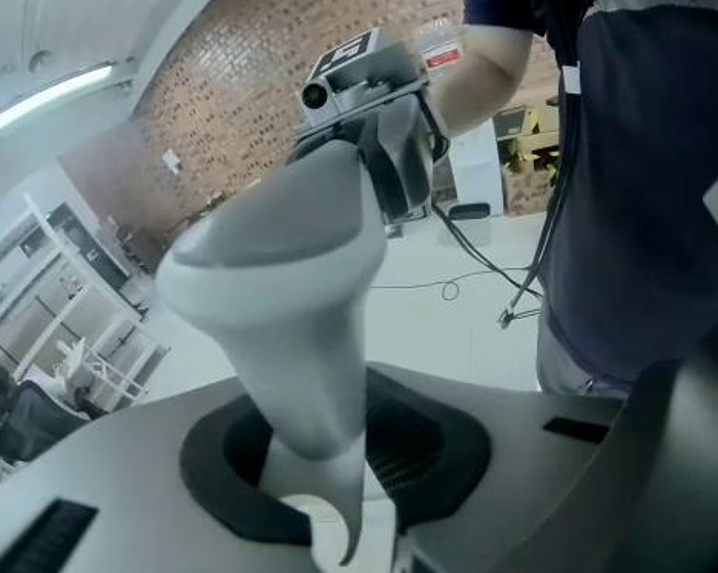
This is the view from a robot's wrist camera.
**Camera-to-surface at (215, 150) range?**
~1.97 m

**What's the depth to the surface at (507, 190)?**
~1.37 m

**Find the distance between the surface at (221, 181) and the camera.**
~2.29 m

